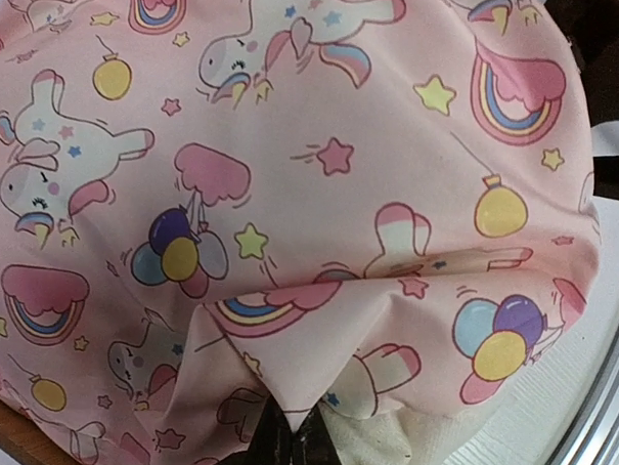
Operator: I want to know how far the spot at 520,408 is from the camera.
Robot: 0.212 meters
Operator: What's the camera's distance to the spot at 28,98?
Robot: 0.090 meters
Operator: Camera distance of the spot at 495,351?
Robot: 0.080 meters
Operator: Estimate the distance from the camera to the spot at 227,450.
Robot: 0.090 meters
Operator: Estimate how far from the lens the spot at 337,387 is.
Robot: 0.086 meters
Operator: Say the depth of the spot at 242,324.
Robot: 0.083 meters
